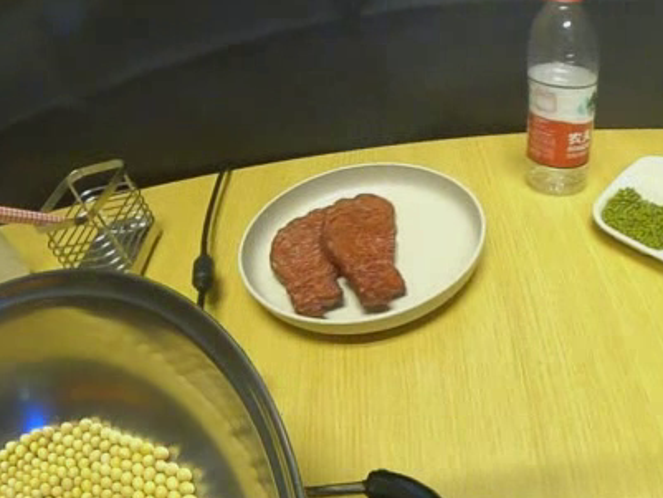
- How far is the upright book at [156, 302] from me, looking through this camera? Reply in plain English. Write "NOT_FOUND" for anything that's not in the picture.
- NOT_FOUND
- Where in the image can you see a pot? Write "NOT_FOUND" for anything that's not in the picture.
- [30, 389]
